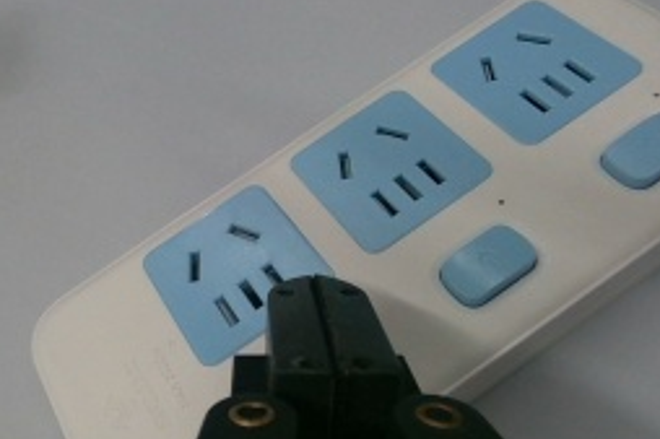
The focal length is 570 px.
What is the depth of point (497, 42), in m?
0.14
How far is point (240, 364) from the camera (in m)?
0.09
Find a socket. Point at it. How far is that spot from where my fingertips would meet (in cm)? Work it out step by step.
Where the fingertips would meet: at (298, 313), depth ≈ 11.2 cm
Socket: at (229, 271), depth ≈ 12.6 cm
Ahead = object depth - fingertip depth = 12.6 - 11.2 = 1.4 cm
Right of the fingertips ≈ -1.4 cm
Down from the fingertips ≈ -0.8 cm
Total distance = √(ahead² + right² + down²) = √(1.4² + (-1.4)² + (-0.8)²) = 2.1 cm
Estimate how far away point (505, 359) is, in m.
0.11
